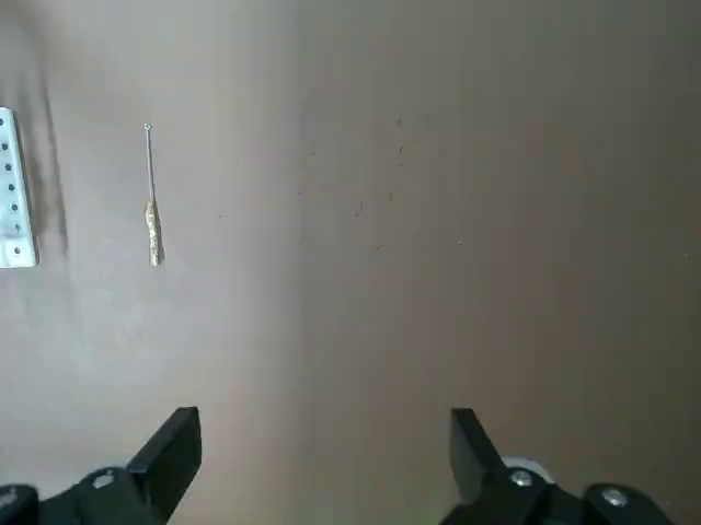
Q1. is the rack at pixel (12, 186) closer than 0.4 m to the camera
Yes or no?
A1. no

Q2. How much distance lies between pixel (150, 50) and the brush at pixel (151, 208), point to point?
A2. approx. 0.209 m

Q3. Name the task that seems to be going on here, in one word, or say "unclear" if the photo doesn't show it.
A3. Unclear

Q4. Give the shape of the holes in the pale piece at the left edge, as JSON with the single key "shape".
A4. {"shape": "round"}

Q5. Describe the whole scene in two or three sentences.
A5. A mostly bare, greyish-beige surface is seen from above, with a few small dark specks on it. On the left lie a thin wire-handled item with a thicker, rough-looking end and, cut off by the photo's edge, a pale piece with a row of holes. Two black gripper fingers reach in from the bottom, spread apart and holding nothing.

